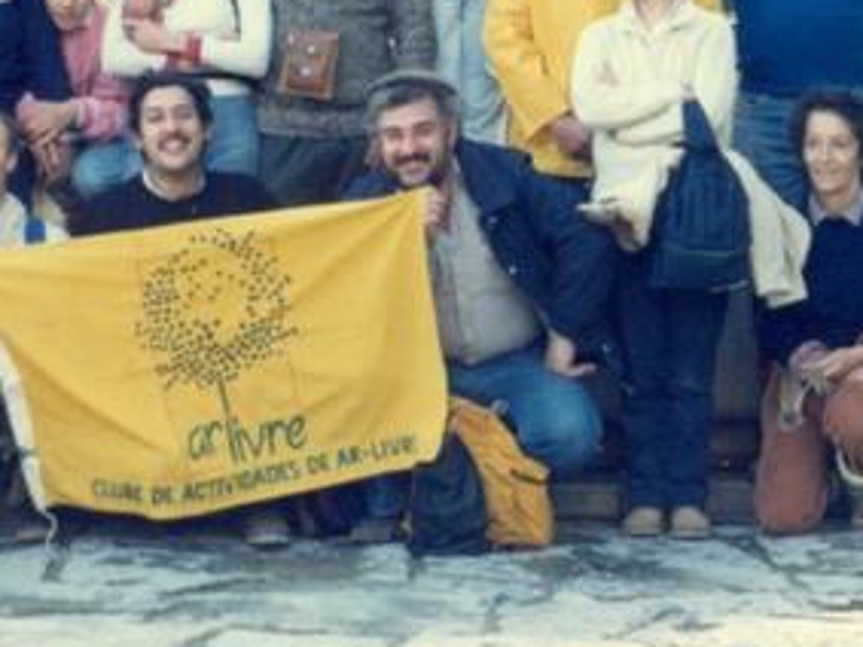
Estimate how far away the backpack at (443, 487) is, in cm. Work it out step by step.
Edges: (448, 434), (448, 555)
Real size ≈ 30.6 cm
Size in pixels = 555 - 434 = 121 px
Focal length ≈ 2830 px
Depth = focal length · real size / size in pixels = 2830 · 30.6 / 121 = 715.7 cm
